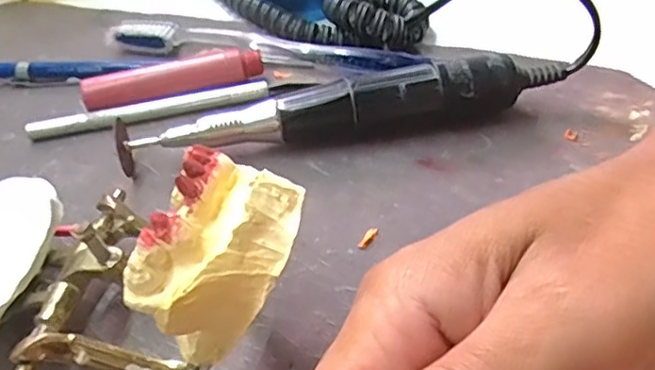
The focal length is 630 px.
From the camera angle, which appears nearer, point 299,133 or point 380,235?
point 380,235

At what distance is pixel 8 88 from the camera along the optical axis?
32.8 cm

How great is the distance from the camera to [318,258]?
24.1 centimetres

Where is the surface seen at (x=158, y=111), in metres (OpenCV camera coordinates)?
(-0.081, -0.035, 0.300)

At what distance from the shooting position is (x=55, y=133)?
0.969ft

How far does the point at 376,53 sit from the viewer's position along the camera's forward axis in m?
0.310

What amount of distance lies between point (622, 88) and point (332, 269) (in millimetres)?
169

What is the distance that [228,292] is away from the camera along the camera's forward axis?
159 millimetres

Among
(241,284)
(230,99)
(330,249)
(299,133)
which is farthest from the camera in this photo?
(230,99)

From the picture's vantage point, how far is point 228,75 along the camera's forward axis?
308 millimetres

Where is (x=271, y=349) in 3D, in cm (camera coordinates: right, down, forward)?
(-1.9, 5.7, 21.6)

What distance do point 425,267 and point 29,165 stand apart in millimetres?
218

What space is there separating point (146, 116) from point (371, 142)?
0.358 feet

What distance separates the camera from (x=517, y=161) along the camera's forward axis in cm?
27.1

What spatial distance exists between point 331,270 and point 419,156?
7.0cm

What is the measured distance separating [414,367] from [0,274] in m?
0.144

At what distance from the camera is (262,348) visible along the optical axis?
21.6 centimetres

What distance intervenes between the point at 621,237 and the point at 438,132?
15.1 centimetres

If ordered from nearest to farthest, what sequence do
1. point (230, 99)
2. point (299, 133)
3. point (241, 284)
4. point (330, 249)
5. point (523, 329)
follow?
1. point (523, 329)
2. point (241, 284)
3. point (330, 249)
4. point (299, 133)
5. point (230, 99)

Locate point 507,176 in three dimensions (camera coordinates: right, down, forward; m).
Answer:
(0.076, -0.003, 0.265)

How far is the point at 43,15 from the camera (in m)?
0.377

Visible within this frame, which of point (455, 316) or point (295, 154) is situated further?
point (295, 154)

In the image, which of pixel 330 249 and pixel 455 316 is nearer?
pixel 455 316
